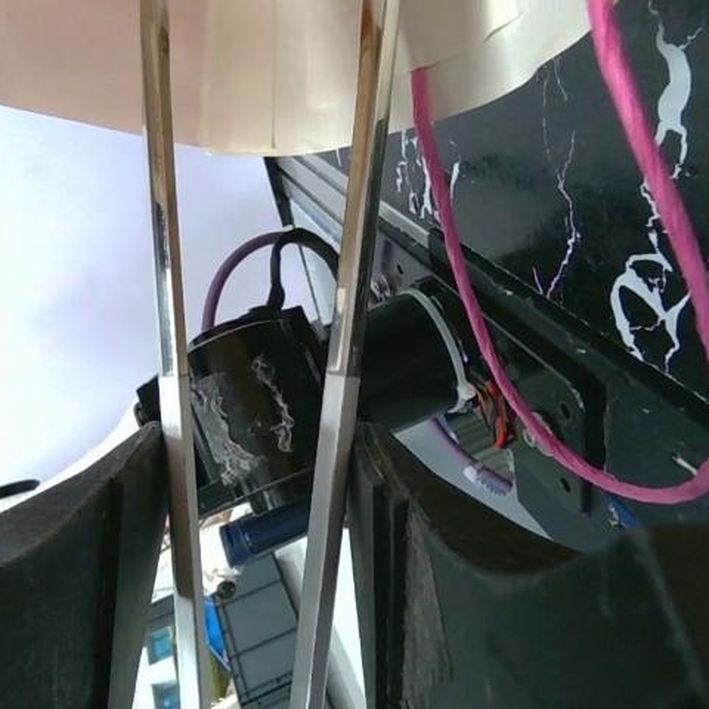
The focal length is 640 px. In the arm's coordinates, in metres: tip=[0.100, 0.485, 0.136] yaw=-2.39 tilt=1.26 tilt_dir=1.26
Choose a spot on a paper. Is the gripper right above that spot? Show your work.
Paper: at (34, 55)
Going straight down, the gripper lands at: (685, 272)
Offset right in the picture ≈ -0.117 m
Offset up in the picture ≈ -0.001 m
Picture right, in the arm's axes = (cos(yaw), sin(yaw)) = (cos(-2.39), sin(-2.39)) = (-0.731, -0.683)
Picture up, in the arm's axes = (-sin(yaw), cos(yaw)) = (0.683, -0.731)
Move = offset right × picture right + offset up × picture up = -0.117 × (-0.731, -0.683) + (-0.001) × (0.683, -0.731) = (0.085, 0.081) m
Goal = tip + move = (0.100, 0.485) + (0.085, 0.081) = (0.185, 0.566) m
Distance to move = √(0.085² + 0.081²) = 0.117 m
Lined up (within 0.02 m)? 0.117 ≥ 0.02, so no
